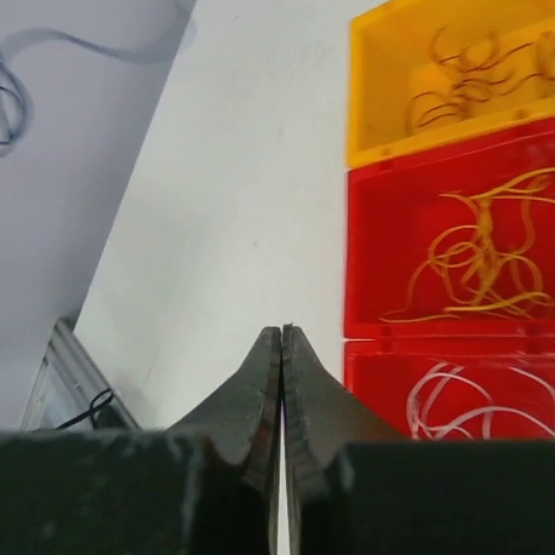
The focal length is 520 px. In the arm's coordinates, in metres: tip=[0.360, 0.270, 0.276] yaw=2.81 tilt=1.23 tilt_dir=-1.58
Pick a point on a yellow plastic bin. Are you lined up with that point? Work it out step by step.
Yellow plastic bin: pixel (487, 55)
Spot straight below the gripper: (513, 363)
Error right in the picture: about -0.017 m
Error up in the picture: about 0.233 m
Picture right, in the arm's axes = (cos(yaw), sin(yaw)) = (cos(2.81), sin(2.81)) = (-0.946, 0.326)
Picture up, in the arm's axes = (-sin(yaw), cos(yaw)) = (-0.326, -0.946)
Move = error right * picture right + error up * picture up = -0.017 * (-0.946, 0.326) + 0.233 * (-0.326, -0.946) = (-0.060, -0.226) m
New position = tip + move = (0.360, 0.270) + (-0.060, -0.226) = (0.300, 0.044) m
Length of the move = sqrt((-0.060)^2 + (-0.226)^2) = 0.234 m
Lined up (within 0.02 m)? 0.234 >= 0.02, so no
